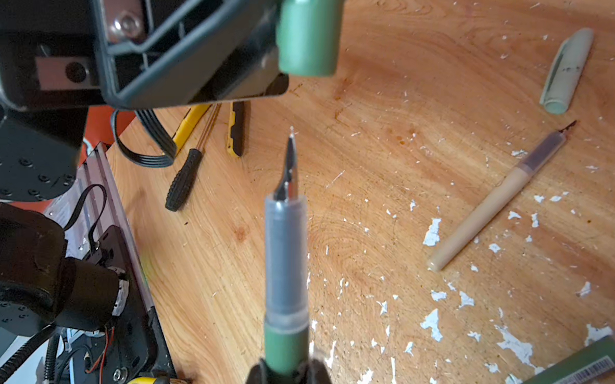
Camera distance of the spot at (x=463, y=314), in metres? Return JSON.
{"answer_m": 0.221}
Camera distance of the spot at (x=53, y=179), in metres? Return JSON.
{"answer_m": 0.179}
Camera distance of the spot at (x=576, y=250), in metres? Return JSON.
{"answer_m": 0.206}
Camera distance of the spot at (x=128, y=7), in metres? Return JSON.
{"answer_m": 0.092}
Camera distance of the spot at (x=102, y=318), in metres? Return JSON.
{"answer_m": 0.353}
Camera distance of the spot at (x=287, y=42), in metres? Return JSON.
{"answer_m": 0.074}
